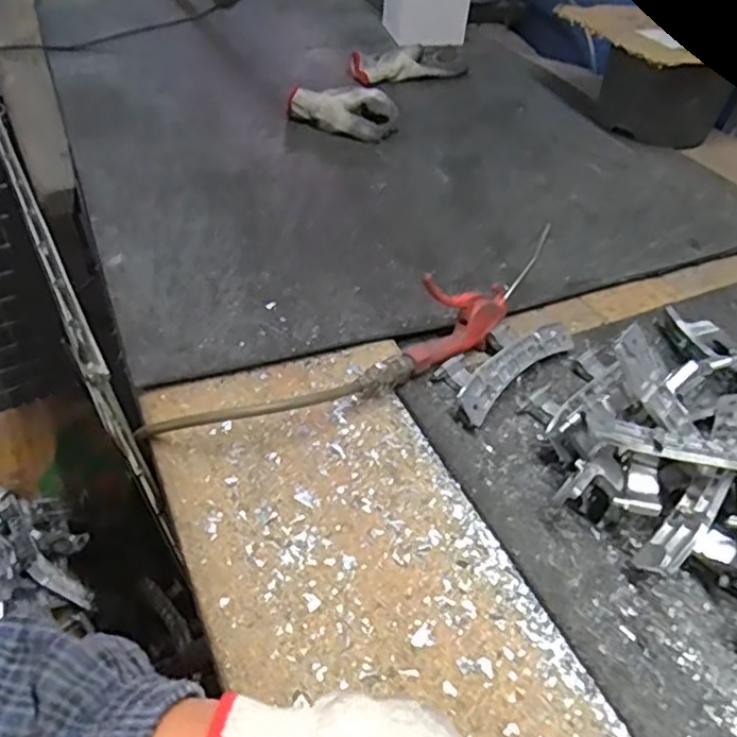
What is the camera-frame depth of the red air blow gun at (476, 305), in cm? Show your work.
Opposite edges: (549, 223), (415, 374)
Actual size across the line of sight ≈ 18.6 cm
Size in the image = √((549 − 415)² + (374 − 223)²) = 202 px
Focal length ≈ 650 px
Distance = focal length × actual size / size in the image = 650 × 18.6 / 202 = 59.9 cm
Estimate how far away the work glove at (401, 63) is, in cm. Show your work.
Opposite edges: (349, 73), (463, 62)
Actual size across the line of sight ≈ 19.2 cm
Size in the image = √((463 − 349)² + (73 − 62)²) = 115 px
Distance = focal length × actual size / size in the image = 650 × 19.2 / 115 = 108.5 cm
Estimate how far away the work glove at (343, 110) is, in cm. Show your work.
Opposite edges: (287, 108), (398, 117)
Actual size across the line of sight ≈ 16.0 cm
Size in the image = √((398 − 287)² + (117 − 108)²) = 111 px
Distance = focal length × actual size / size in the image = 650 × 16.0 / 111 = 93.7 cm
